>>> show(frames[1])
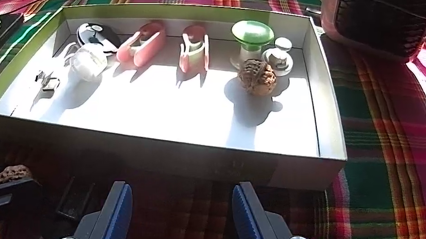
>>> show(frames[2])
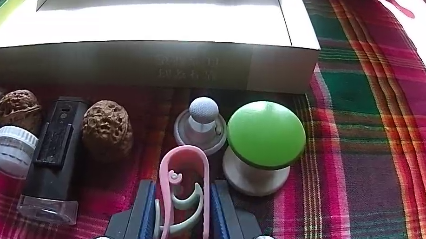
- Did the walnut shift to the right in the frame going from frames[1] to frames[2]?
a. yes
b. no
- b
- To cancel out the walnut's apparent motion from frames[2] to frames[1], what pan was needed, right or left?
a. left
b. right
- b
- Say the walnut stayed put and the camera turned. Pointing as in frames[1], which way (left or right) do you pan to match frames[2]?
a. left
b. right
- b
